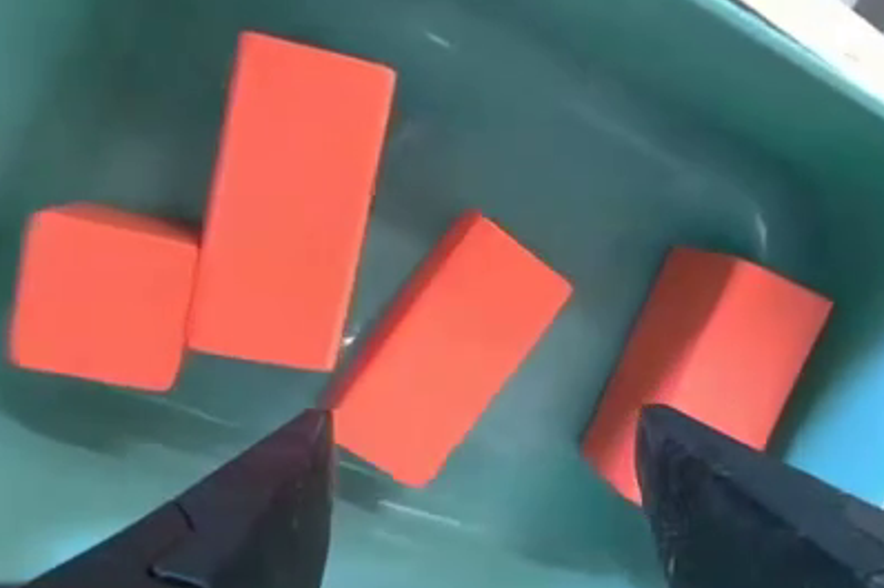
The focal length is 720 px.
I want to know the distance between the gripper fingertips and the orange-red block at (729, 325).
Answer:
8.4 centimeters
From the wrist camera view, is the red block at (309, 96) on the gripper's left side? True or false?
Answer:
true
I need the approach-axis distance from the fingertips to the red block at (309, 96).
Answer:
4.4 centimeters
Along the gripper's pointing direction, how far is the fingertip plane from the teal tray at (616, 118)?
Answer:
8.9 centimeters
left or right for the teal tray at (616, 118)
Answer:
right
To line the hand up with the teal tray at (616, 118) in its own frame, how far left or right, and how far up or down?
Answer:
3.7 centimeters right, 3.8 centimeters up
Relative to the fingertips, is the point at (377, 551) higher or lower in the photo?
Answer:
lower
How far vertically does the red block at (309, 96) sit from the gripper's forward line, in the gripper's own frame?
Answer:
4.6 centimeters up
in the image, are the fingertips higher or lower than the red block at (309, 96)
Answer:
lower
